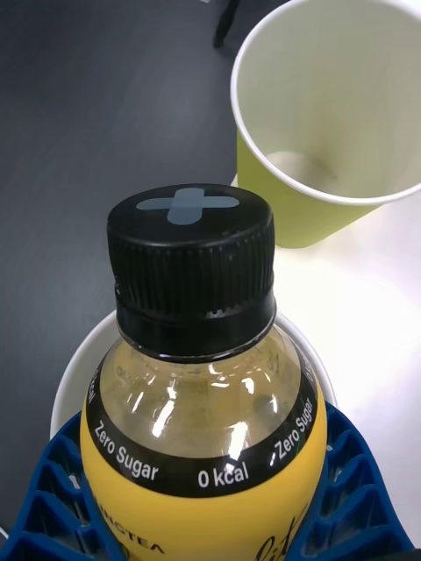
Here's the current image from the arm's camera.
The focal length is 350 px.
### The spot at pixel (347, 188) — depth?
Approx. 18.6 inches

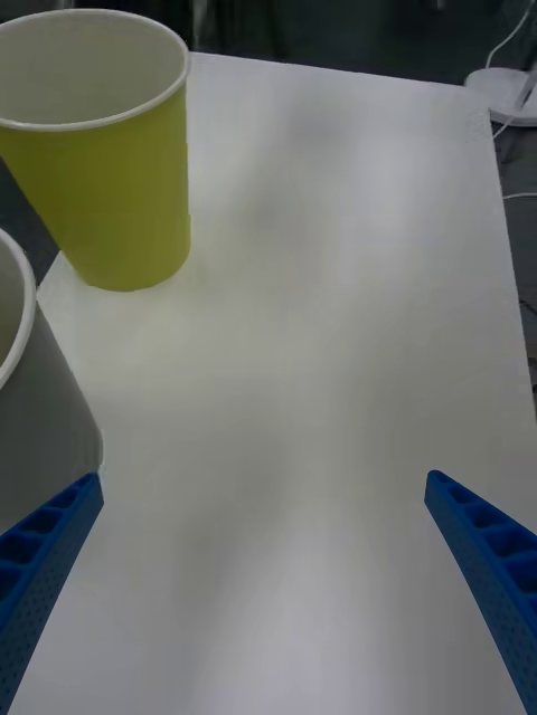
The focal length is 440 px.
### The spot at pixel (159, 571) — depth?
Approx. 15.2 inches

